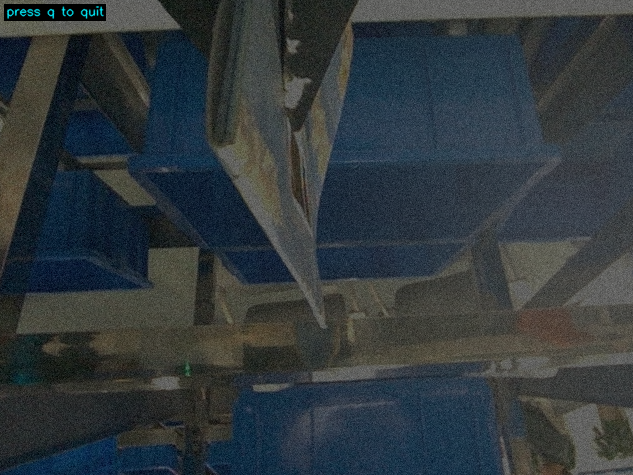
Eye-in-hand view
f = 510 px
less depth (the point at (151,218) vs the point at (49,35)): the point at (49,35)
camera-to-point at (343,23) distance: 7 centimetres
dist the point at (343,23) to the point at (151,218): 120 centimetres
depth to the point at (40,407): 47 centimetres
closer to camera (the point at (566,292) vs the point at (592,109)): the point at (592,109)
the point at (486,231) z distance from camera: 117 centimetres
